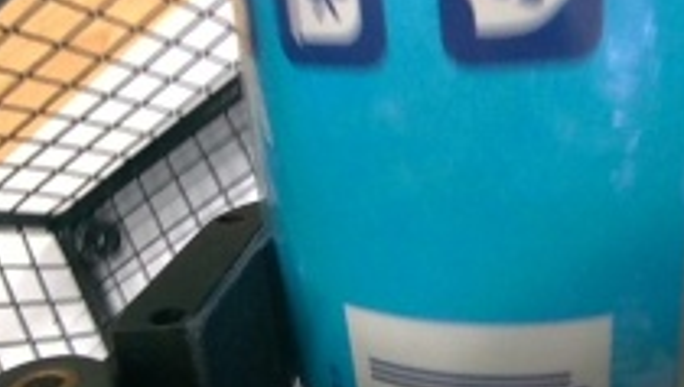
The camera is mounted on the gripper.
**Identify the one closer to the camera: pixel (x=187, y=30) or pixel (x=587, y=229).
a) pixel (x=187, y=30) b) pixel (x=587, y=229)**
b

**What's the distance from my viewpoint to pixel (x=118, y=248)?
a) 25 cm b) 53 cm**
a

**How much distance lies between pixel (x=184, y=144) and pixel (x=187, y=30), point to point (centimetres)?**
3 cm.

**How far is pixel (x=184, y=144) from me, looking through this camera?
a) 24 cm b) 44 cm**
a

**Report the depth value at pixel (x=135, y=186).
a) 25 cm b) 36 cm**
a

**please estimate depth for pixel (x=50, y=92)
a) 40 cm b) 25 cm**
b

